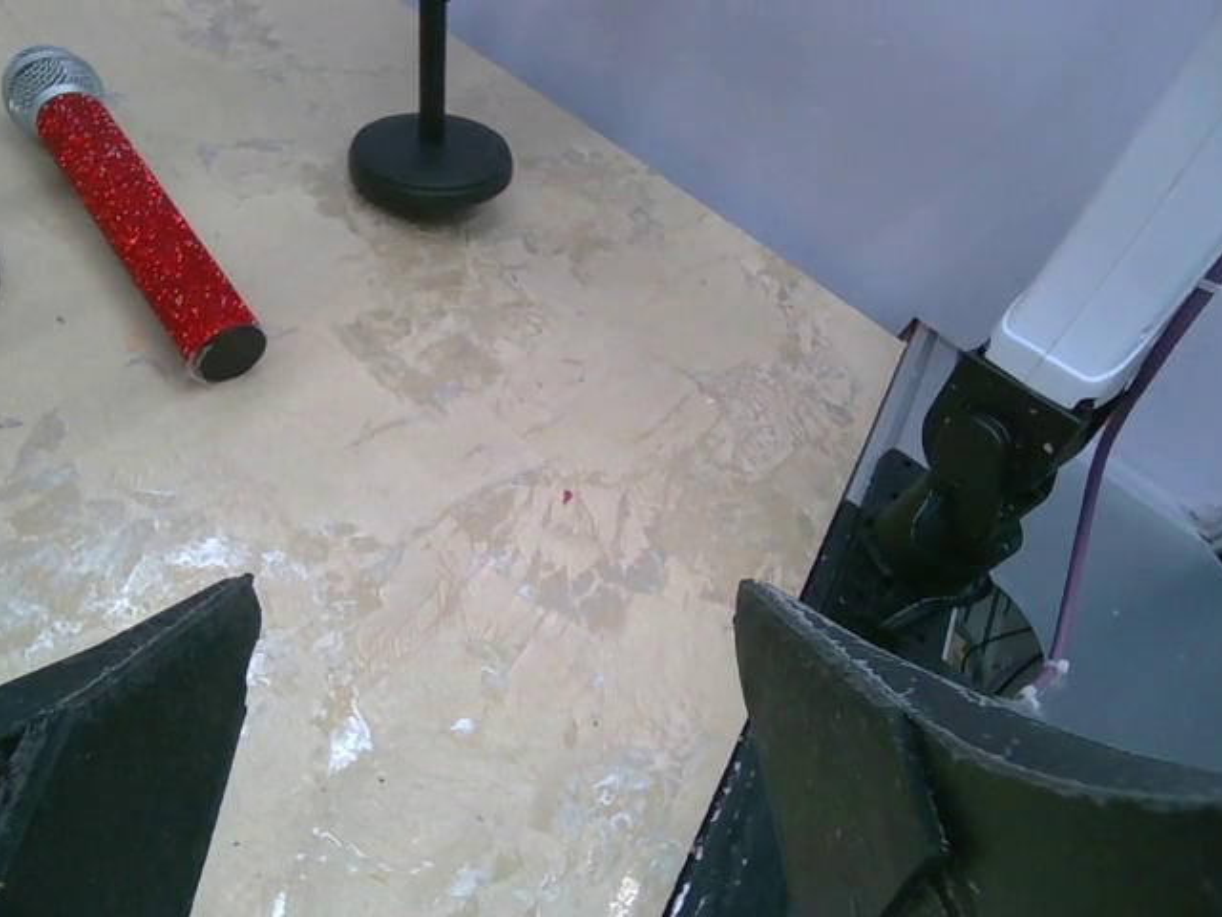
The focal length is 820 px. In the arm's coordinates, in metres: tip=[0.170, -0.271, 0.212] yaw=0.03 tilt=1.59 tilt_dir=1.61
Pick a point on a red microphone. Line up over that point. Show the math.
Red microphone: pixel (52, 81)
Spot straight below the gripper: (328, 898)
Gap right in the picture ≈ -0.221 m
Gap up in the picture ≈ 0.365 m
Picture right, in the arm's axes = (cos(yaw), sin(yaw)) = (cos(0.03), sin(0.03)) = (1.000, 0.030)
Picture up, in the arm's axes = (-sin(yaw), cos(yaw)) = (-0.030, 1.000)
Move = gap right × picture right + gap up × picture up = -0.221 × (1.000, 0.030) + 0.365 × (-0.030, 1.000) = (-0.232, 0.358) m
Goal = tip + move = (0.170, -0.271) + (-0.232, 0.358) = (-0.062, 0.087) m
Distance to move = √((-0.232)² + 0.358²) = 0.427 m
Lined up before moving (within 0.02 m)? 0.427 ≥ 0.02, so no
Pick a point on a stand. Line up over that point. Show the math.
Stand: pixel (428, 161)
Spot straight below the gripper: (328, 898)
Gap right in the picture ≈ -0.017 m (measured in the arm's xy plane; from this camera angle, the point appears right of the landing spot)
Gap up in the picture ≈ 0.416 m
Picture right, in the arm's axes = (cos(yaw), sin(yaw)) = (cos(0.03), sin(0.03)) = (1.000, 0.030)
Picture up, in the arm's axes = (-sin(yaw), cos(yaw)) = (-0.030, 1.000)
Move = gap right × picture right + gap up × picture up = -0.017 × (1.000, 0.030) + 0.416 × (-0.030, 1.000) = (-0.029, 0.415) m
Goal = tip + move = (0.170, -0.271) + (-0.029, 0.415) = (0.141, 0.144) m
Distance to move = √((-0.029)² + 0.415²) = 0.416 m
Lined up before moving (within 0.02 m)? 0.416 ≥ 0.02, so no
